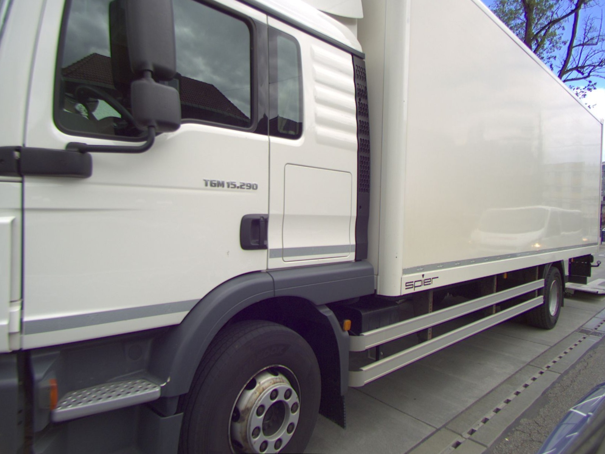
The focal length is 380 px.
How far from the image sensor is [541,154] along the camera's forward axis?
15.8 feet

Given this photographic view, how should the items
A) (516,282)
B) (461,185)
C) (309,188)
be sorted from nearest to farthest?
1. (309,188)
2. (461,185)
3. (516,282)

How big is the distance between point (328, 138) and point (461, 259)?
5.55 feet

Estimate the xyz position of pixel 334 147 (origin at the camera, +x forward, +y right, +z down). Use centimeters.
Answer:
(247, 21, -50)

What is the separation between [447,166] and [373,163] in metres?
0.76

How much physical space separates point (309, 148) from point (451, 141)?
1.61m

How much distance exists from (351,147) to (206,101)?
1114 mm

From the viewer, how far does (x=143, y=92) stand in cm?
141

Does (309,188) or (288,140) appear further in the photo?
(309,188)

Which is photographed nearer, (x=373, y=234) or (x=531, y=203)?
(x=373, y=234)

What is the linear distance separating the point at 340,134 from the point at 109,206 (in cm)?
153

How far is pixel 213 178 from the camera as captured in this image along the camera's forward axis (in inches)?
73.7

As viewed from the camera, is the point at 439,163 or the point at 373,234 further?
the point at 439,163

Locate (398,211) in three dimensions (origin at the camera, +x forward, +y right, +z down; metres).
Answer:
(2.72, 0.68, -0.11)

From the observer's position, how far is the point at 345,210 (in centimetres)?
252

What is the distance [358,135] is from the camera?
2.58m

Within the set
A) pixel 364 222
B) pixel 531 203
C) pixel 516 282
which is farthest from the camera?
pixel 516 282

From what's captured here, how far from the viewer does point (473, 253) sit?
3.39 m

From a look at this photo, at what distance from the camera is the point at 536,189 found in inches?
186

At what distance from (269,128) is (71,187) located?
101cm

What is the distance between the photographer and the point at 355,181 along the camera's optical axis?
260 cm

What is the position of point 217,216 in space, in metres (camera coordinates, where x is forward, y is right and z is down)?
(1.75, -0.40, -0.05)

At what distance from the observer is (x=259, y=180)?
195 centimetres
